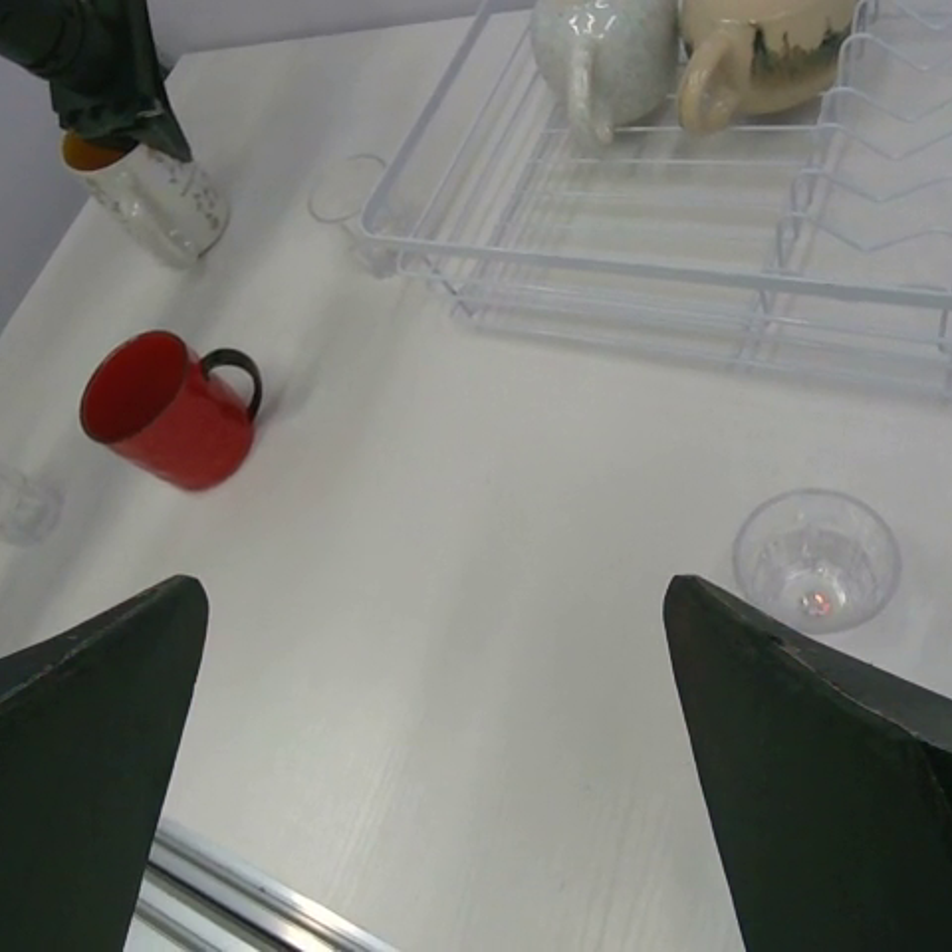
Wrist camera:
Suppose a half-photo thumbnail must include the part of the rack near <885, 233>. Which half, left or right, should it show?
right
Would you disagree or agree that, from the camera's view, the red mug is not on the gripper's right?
agree
